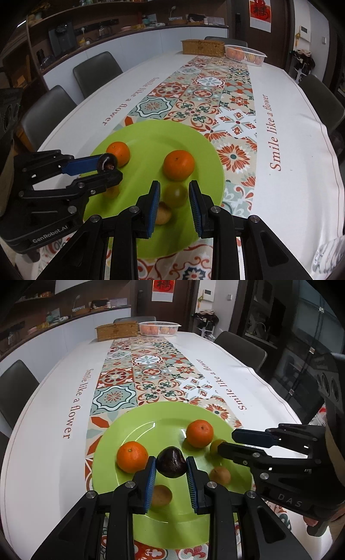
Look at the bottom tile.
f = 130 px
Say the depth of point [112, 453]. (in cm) 16.3 cm
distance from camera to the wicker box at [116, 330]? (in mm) 572 mm
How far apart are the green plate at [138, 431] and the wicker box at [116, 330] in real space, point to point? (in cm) 72.6 cm
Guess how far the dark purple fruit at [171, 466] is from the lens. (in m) 0.105 m
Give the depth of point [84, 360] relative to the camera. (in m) 0.401 m
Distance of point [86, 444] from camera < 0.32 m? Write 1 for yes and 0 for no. 1
